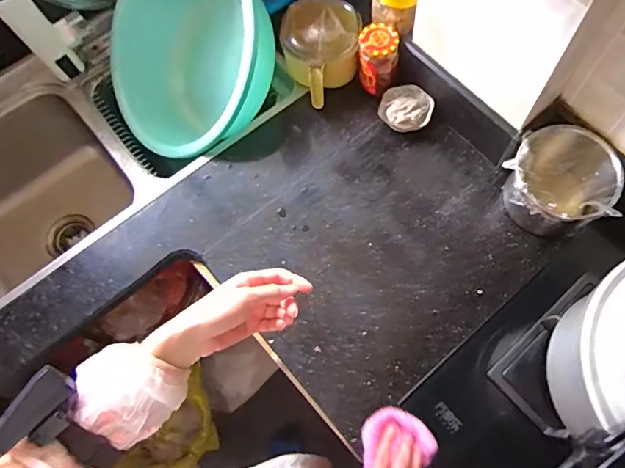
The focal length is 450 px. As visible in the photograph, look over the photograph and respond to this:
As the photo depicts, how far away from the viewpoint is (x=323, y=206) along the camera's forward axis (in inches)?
30.93

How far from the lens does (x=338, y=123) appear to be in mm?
839

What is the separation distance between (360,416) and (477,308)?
9.63 inches

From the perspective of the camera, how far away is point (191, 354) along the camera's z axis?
483 mm

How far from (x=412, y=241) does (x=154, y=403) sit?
460mm

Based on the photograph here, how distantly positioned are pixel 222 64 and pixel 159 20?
140 mm

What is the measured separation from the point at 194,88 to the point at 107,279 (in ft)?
1.582

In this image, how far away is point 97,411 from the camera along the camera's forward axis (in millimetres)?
436

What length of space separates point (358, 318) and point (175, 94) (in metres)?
0.665

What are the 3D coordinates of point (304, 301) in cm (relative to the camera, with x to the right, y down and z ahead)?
(-1.0, 10.8, 72.1)

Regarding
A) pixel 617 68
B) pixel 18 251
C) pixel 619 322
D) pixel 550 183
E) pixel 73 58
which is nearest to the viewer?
pixel 619 322

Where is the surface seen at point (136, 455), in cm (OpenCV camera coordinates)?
(-42.2, 54.0, 114.3)

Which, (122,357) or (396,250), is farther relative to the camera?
(396,250)

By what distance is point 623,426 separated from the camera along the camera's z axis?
39.1 cm

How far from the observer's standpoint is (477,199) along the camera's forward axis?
761 millimetres

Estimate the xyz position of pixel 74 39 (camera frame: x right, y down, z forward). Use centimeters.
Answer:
(-43.8, -36.3, 91.1)

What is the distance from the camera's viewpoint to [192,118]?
1076 mm

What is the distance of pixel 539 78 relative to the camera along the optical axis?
0.590 metres

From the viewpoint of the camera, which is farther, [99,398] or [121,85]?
[121,85]

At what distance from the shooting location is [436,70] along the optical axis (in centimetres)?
74.7

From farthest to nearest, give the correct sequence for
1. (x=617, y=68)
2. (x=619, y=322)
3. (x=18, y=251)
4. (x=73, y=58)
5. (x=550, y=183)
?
(x=18, y=251), (x=73, y=58), (x=550, y=183), (x=617, y=68), (x=619, y=322)

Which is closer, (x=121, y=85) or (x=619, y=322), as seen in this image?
(x=619, y=322)

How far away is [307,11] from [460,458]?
0.852m
